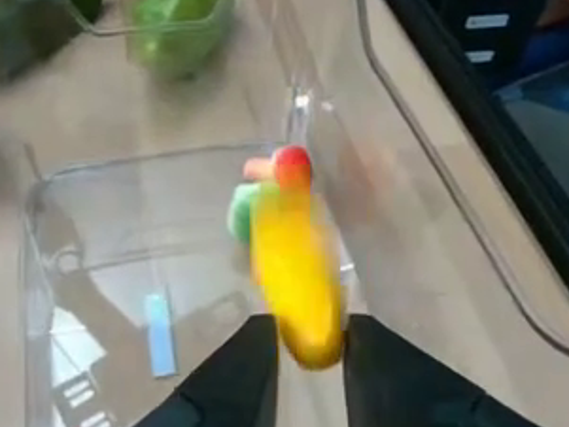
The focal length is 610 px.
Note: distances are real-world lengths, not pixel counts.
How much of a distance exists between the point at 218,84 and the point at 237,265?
14.4 centimetres

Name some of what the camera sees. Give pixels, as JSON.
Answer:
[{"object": "shallow clear tray", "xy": [458, 252]}]

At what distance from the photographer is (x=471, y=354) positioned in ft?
0.863

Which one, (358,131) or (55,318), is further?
(358,131)

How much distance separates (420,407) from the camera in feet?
0.232

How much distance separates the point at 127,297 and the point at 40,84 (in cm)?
17.8

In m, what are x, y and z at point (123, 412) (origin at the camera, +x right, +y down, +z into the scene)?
(-0.063, 0.078, 0.232)

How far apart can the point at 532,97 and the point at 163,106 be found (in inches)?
36.67

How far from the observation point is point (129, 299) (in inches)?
10.57

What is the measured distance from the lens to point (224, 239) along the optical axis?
0.297 meters

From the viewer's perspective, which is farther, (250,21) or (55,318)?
(250,21)

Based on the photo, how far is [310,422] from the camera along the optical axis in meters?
0.236

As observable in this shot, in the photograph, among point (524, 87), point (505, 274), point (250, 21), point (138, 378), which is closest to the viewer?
point (138, 378)

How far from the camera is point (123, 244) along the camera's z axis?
290 mm

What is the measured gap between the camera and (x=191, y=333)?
25.9 centimetres

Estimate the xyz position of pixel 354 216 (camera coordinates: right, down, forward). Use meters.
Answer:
(0.035, 0.002, 0.313)

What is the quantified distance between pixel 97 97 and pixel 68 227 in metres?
0.106

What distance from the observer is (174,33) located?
1.117 ft
